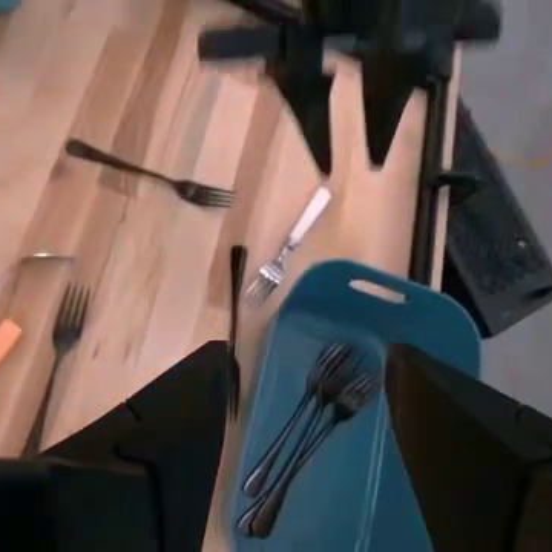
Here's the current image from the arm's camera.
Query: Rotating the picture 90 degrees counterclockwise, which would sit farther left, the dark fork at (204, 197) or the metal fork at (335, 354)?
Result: the dark fork
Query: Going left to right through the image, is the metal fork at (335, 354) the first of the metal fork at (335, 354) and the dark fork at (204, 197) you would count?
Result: no
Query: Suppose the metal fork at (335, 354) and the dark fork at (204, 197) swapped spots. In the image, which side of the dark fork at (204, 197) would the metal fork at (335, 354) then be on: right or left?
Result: left
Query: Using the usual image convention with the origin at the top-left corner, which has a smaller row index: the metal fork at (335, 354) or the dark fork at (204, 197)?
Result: the dark fork
